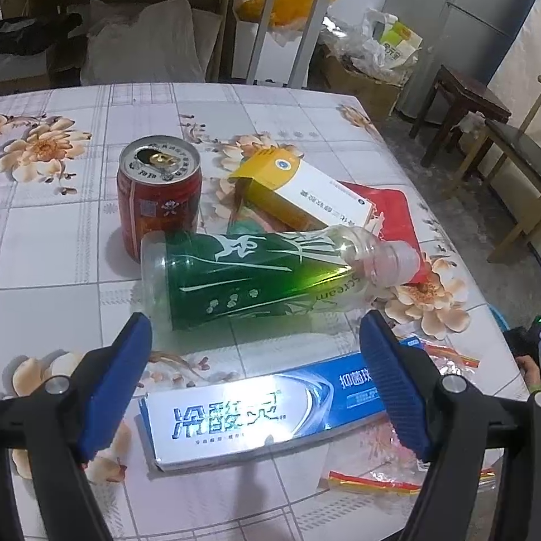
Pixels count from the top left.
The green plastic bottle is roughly 5.9 cm across.
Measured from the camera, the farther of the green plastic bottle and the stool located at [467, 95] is the stool.
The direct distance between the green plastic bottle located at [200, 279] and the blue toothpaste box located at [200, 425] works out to 8.8 cm.
